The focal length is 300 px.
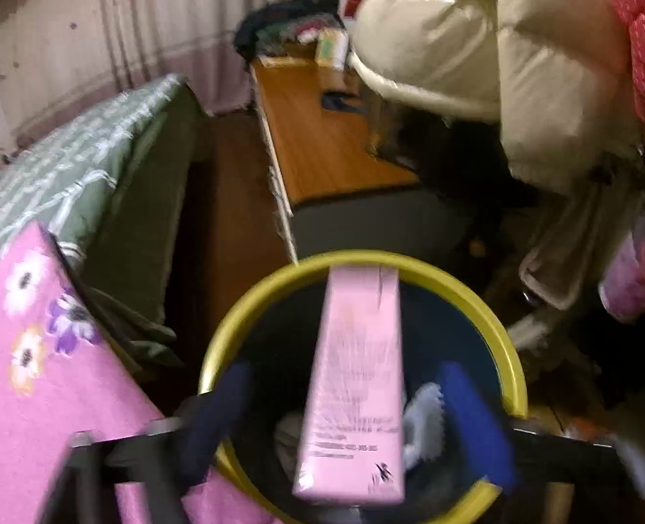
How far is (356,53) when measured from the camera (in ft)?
1.08

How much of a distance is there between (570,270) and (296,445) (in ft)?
1.11

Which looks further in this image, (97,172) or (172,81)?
(172,81)

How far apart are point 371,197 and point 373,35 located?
0.32 metres

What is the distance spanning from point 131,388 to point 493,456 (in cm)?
18.5

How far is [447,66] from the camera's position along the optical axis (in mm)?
214

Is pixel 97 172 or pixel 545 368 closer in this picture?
pixel 545 368

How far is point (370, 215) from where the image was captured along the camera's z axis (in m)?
0.57

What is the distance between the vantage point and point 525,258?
28.5 cm

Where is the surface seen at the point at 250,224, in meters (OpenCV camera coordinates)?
(-0.346, -0.181, 1.404)

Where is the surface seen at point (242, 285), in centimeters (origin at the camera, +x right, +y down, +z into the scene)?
(-32.1, 8.9, 117.1)

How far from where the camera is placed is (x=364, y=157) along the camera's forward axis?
60.2 cm

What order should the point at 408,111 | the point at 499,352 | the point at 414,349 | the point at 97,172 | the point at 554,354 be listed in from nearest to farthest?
1. the point at 499,352
2. the point at 414,349
3. the point at 554,354
4. the point at 408,111
5. the point at 97,172

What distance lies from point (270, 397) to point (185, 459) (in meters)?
0.20

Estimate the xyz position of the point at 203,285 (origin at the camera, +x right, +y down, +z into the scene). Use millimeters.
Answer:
(-490, 90, 1169)

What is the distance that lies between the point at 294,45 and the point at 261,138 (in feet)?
2.65

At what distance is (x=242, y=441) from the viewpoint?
18.9 centimetres

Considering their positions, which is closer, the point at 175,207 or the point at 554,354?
the point at 554,354

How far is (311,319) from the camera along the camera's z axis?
0.879 feet

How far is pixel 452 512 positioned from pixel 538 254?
0.879 feet

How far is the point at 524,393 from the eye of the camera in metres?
0.16

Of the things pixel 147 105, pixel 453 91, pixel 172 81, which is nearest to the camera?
pixel 453 91

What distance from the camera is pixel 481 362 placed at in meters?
0.21
